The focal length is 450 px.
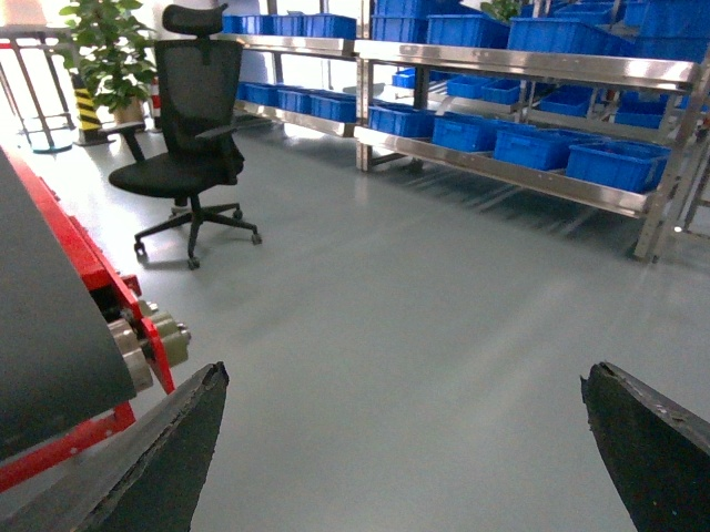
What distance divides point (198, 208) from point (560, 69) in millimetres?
1879

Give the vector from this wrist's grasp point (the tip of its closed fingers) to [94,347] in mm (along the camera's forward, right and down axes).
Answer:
(342, -278, 49)

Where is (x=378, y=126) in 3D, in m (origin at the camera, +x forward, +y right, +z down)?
(2.997, 0.108, -1.012)

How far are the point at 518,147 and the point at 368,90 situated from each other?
3.868 ft

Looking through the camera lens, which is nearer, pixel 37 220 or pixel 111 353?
pixel 111 353

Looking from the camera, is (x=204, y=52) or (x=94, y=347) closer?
(x=94, y=347)

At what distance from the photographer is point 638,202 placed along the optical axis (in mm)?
2045

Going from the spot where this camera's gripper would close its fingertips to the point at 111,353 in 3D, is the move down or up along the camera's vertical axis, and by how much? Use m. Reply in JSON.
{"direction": "down", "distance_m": 0.054}

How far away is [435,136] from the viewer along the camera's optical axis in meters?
2.79

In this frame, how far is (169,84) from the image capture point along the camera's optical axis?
7.368ft

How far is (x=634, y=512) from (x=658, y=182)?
8.511 ft

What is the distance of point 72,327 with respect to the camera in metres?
0.47

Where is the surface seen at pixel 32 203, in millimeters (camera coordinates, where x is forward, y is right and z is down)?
(677, -506, -112)

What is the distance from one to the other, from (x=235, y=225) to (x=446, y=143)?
53.98 inches

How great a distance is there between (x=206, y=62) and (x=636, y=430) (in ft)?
8.18

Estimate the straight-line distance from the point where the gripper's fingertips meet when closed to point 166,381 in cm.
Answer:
45.3

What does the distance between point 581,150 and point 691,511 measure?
241.9cm

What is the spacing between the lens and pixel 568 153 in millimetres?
2439

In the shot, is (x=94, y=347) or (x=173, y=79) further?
(x=173, y=79)

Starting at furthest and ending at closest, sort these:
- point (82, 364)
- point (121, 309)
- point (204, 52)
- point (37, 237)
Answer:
point (204, 52), point (37, 237), point (121, 309), point (82, 364)

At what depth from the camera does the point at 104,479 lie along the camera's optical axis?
65 mm

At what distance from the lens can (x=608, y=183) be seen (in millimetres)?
2129

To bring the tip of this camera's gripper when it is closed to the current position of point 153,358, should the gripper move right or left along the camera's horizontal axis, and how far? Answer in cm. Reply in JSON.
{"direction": "left", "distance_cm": 23.3}

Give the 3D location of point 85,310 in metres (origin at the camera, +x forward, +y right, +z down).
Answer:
(0.493, -0.309, 0.039)

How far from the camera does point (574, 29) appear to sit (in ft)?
6.63

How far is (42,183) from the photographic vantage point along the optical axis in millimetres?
836

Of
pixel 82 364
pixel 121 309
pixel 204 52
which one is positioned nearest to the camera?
pixel 82 364
